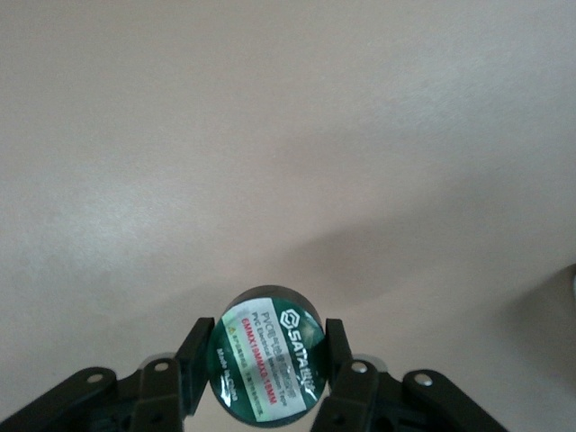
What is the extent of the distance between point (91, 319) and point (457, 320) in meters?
0.261

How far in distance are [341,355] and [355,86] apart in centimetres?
17.6

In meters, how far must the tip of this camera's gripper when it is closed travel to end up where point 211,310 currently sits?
0.093

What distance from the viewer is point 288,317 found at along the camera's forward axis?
13.9 centimetres

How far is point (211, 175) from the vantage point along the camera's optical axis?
9.25 inches

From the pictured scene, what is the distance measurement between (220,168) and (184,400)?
0.151 meters

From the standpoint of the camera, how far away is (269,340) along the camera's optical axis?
5.42 inches

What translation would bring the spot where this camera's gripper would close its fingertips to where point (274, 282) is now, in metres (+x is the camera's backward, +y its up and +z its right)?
(-0.080, 0.019, -0.001)

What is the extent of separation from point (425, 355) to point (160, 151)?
235mm

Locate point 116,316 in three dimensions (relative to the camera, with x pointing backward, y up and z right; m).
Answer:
(-0.244, -0.068, -0.122)

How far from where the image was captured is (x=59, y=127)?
0.752 ft

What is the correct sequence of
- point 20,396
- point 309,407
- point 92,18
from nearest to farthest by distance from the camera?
point 309,407, point 92,18, point 20,396

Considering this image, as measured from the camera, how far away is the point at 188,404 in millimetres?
121

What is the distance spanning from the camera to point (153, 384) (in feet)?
0.340

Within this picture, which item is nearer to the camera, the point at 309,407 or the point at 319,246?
the point at 309,407

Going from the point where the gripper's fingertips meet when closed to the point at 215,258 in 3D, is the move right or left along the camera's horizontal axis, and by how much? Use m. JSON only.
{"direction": "left", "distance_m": 0.042}

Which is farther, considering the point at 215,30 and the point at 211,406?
the point at 211,406

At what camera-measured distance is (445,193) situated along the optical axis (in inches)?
9.47

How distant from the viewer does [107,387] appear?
10.5cm

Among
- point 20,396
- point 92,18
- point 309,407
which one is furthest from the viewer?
point 20,396

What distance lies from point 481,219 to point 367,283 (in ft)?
0.302

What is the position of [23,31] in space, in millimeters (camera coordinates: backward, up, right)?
(-223, 121, -171)

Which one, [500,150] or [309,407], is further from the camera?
[500,150]

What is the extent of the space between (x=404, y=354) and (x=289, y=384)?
14.5 centimetres

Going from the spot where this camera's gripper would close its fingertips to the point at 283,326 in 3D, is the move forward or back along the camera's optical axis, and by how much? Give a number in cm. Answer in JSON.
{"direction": "back", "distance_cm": 2.6}

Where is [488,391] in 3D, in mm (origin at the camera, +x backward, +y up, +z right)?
(-257, -128, 147)

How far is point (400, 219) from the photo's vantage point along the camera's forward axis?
24.1 centimetres
